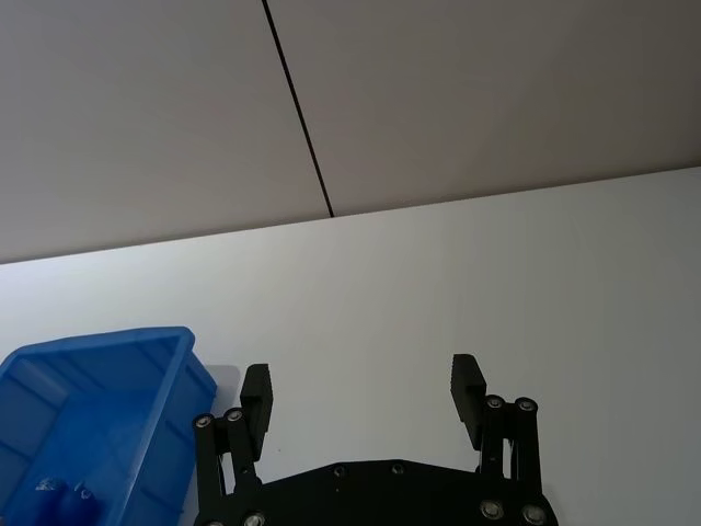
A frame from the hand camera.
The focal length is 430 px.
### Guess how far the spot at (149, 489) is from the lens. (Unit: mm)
286 mm

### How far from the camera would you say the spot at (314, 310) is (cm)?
44.1 cm

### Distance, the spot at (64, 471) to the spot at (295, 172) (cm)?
37.1 cm

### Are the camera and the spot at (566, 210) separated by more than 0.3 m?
Yes

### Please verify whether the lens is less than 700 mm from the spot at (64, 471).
Yes

